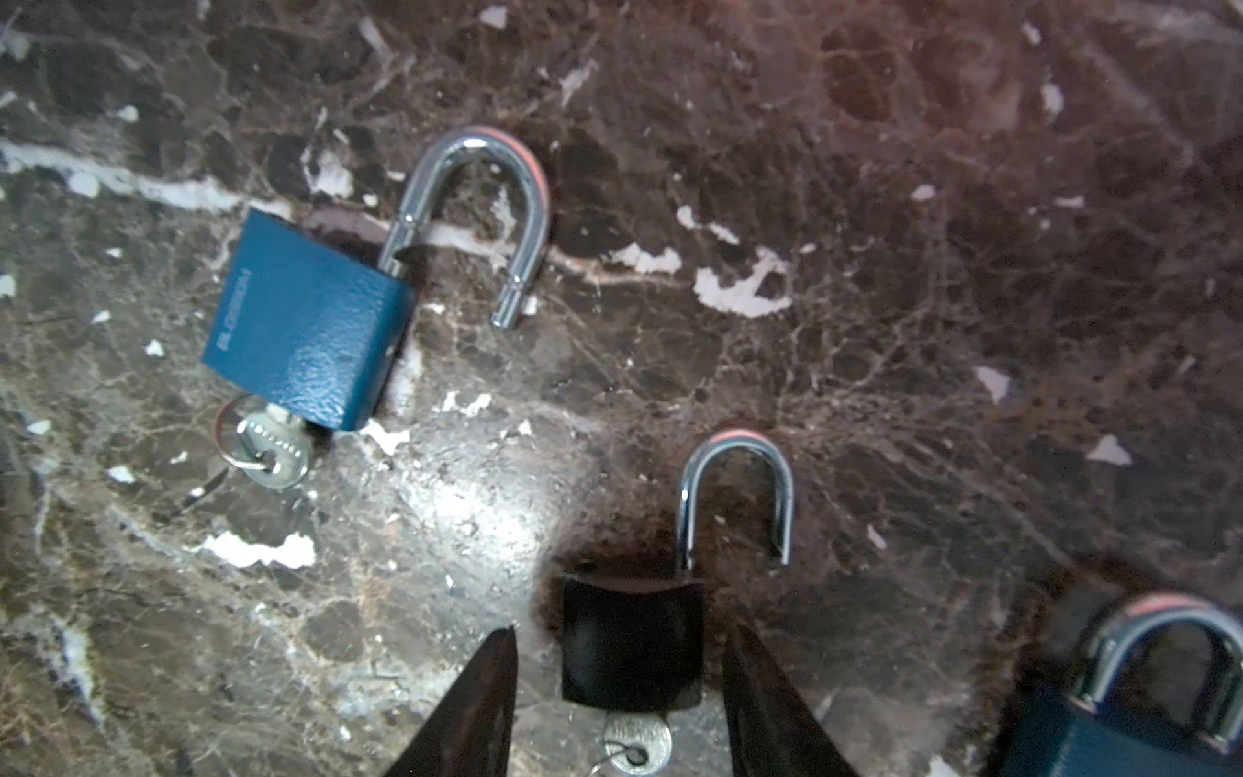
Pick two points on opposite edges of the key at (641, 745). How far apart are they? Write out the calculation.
Physical size ≈ 1.6 cm
Edge pixels: (603, 744), (672, 746)
Size in pixels = √((672 - 603)² + (746 - 744)²) = 69 px
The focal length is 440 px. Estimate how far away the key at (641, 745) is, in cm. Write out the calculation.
Depth = focal length · physical size / size in pixels = 440 · 1.6 / 69 = 10.2 cm
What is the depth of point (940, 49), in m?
0.090
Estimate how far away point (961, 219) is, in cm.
9.2
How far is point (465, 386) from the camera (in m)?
0.105
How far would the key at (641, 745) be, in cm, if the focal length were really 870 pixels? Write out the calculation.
Depth = focal length · physical size / size in pixels = 870 · 1.6 / 69 = 20.2 cm
